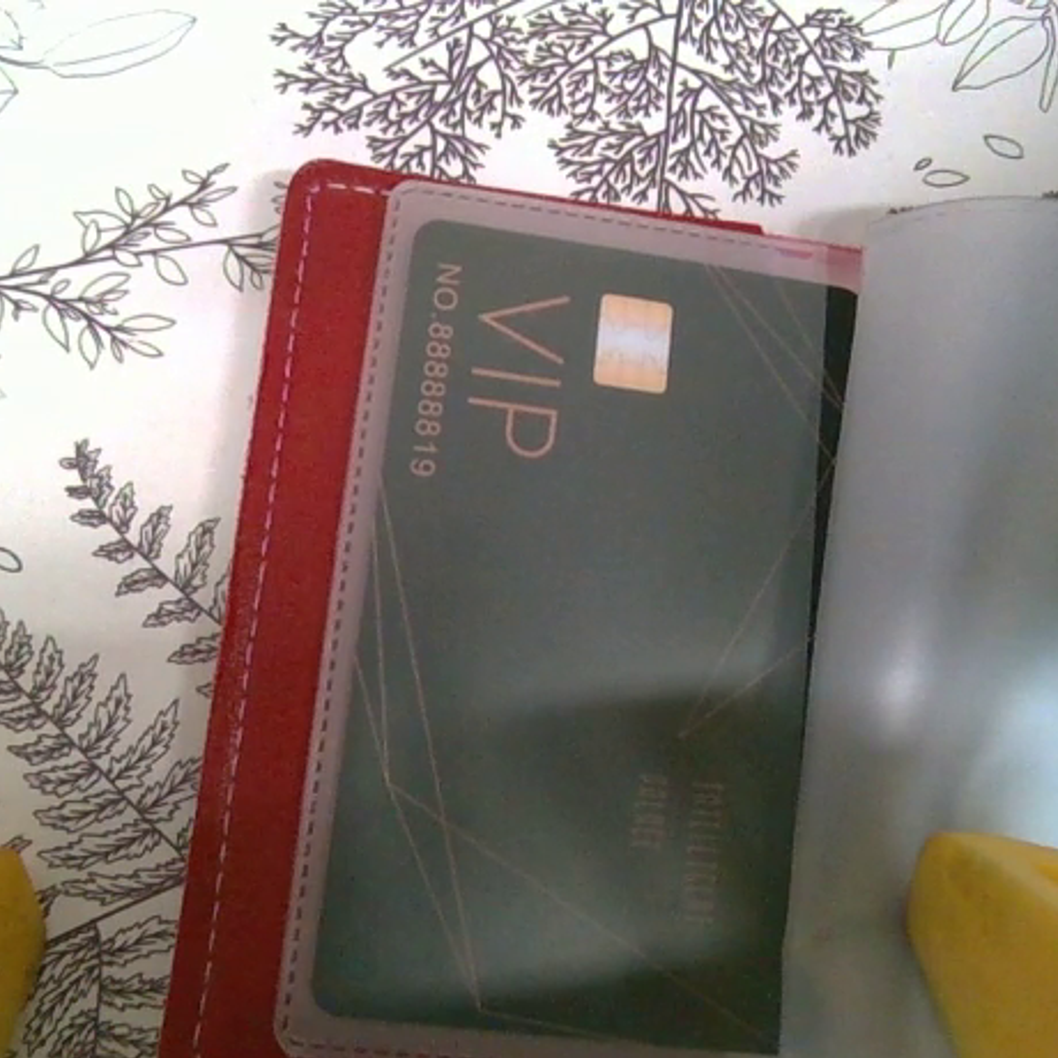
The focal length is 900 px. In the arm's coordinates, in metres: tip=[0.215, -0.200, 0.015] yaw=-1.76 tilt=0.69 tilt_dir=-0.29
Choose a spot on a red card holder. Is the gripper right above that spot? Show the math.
Red card holder: pixel (219, 1045)
Where the gripper would land: (471, 881)
Error right in the image ≈ -0.026 m
Error up in the image ≈ -0.015 m
Image right, in the arm's axes = (cos(yaw), sin(yaw)) = (cos(-1.76), sin(-1.76)) = (-0.188, -0.982)
Image up, in the arm's axes = (-sin(yaw), cos(yaw)) = (0.982, -0.188)
Move = error right × image right + error up × image up = -0.026 × (-0.188, -0.982) + (-0.015) × (0.982, -0.188) = (-0.010, 0.028) m
New position = tip + move = (0.215, -0.200) + (-0.010, 0.028) = (0.205, -0.172) m
Length of the move = √((-0.010)² + 0.028²) = 0.030 m
Lined up (within 0.02 m)? 0.030 ≥ 0.02, so no
